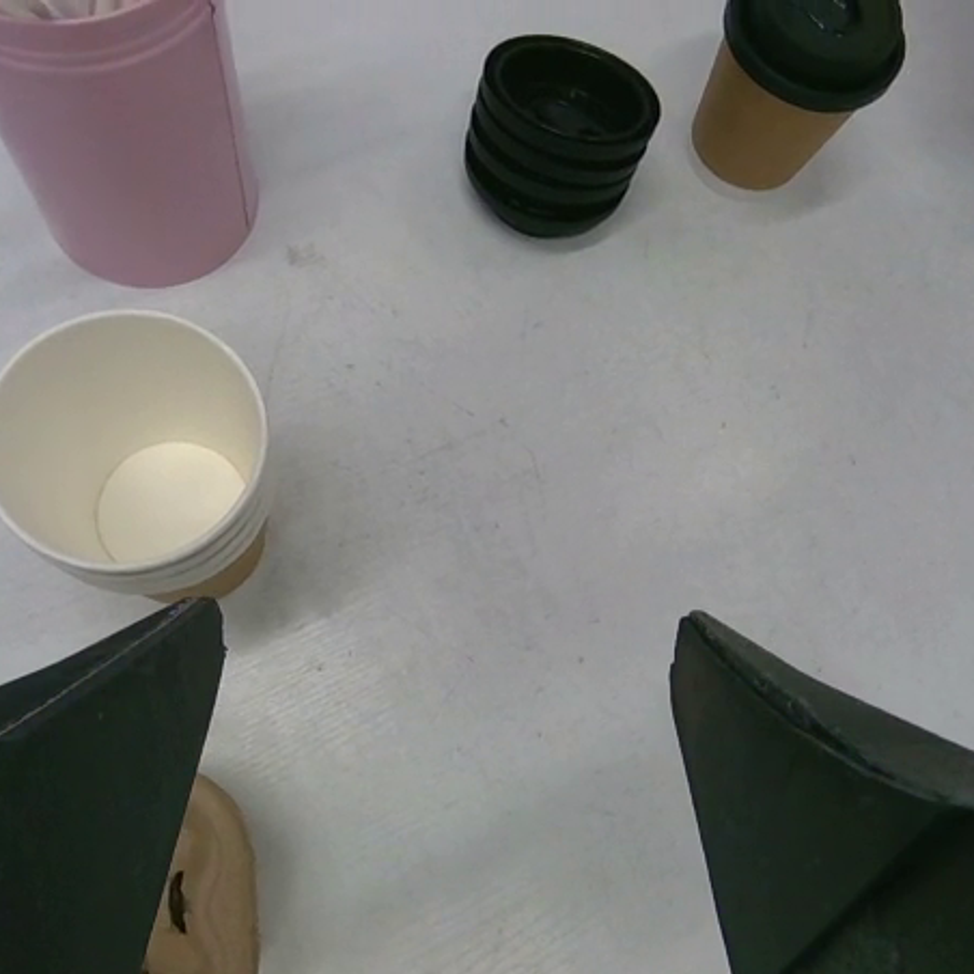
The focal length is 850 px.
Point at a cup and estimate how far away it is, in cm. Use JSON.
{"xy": [800, 63], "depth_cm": 38.7}
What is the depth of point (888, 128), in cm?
51.1
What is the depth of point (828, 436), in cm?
44.5
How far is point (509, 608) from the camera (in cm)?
39.7
